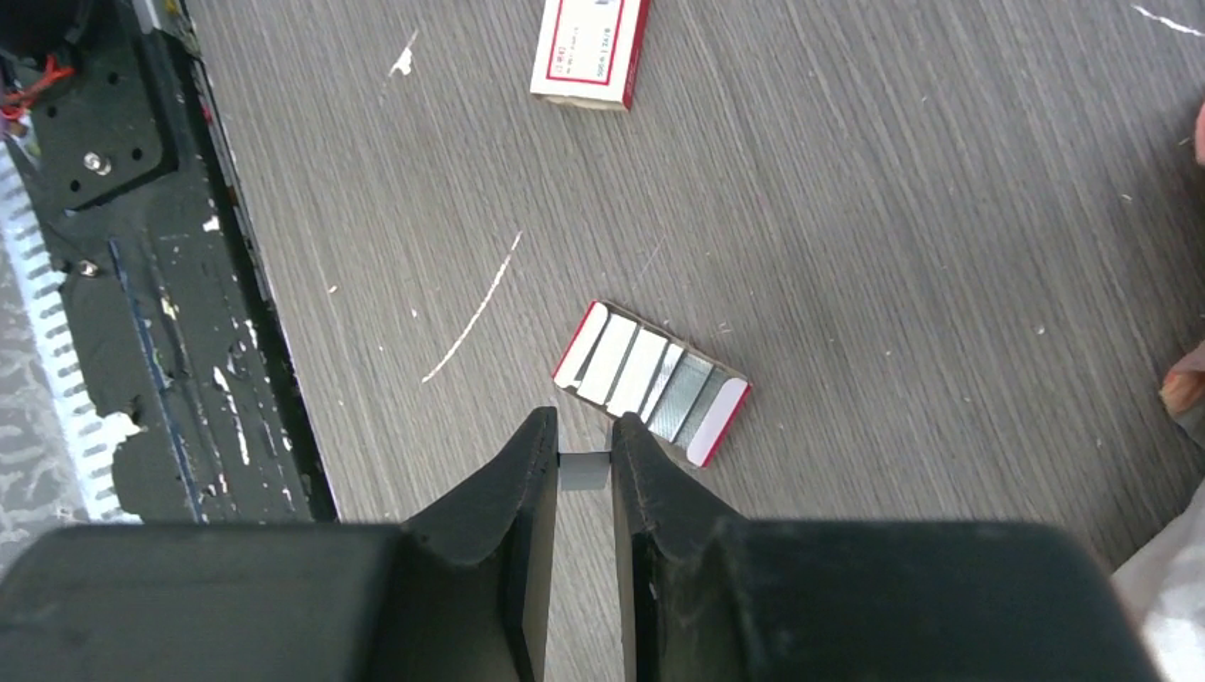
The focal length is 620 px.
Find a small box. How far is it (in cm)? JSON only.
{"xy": [591, 29], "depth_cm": 24.3}
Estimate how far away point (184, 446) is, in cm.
30.2
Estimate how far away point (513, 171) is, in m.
0.265
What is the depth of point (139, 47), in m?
0.298
